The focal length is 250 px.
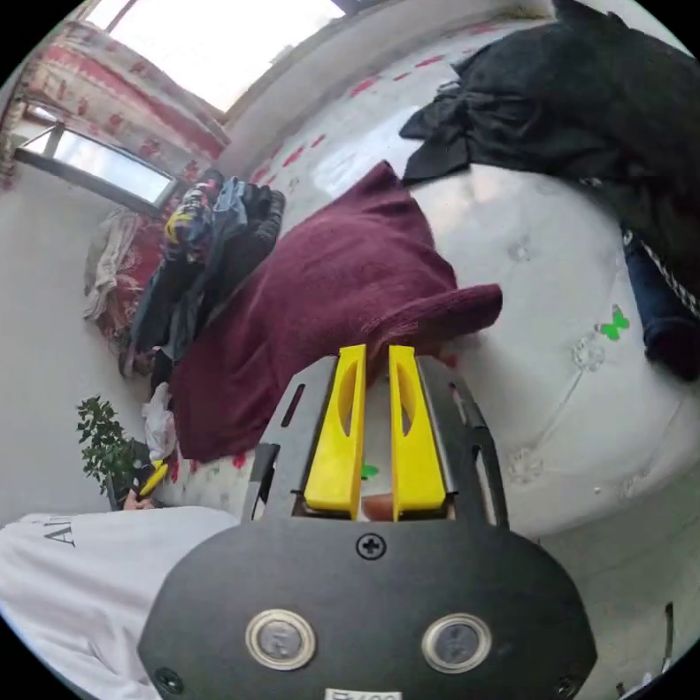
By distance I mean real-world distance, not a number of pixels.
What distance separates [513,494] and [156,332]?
4.043 ft

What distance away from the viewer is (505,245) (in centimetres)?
30.4

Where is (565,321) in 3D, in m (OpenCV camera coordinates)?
(0.254, -0.034, 0.230)

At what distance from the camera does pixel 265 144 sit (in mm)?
1547

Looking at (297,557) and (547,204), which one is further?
(547,204)

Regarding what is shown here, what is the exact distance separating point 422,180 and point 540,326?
389 mm

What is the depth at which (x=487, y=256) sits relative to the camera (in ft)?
1.043

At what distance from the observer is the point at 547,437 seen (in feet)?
0.682

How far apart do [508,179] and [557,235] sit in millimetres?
154

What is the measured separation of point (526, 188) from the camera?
301 millimetres

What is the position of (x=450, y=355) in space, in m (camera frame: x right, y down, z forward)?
(0.129, 0.007, 0.308)

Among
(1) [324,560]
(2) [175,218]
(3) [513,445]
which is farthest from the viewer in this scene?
(2) [175,218]

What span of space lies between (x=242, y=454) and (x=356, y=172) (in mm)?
827

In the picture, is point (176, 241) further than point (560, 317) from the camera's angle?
Yes

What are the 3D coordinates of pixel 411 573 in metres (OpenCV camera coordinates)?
(0.012, 0.046, 0.038)

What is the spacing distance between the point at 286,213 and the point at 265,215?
0.080 m

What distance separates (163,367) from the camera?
125.8cm

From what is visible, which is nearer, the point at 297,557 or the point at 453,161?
the point at 297,557

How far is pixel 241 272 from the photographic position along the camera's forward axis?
815 mm

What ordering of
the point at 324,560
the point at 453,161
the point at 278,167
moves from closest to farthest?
the point at 324,560, the point at 453,161, the point at 278,167

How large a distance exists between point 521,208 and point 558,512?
16.30 inches

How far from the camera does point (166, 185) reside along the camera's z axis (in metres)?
1.480

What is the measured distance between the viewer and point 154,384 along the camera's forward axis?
128.8 cm
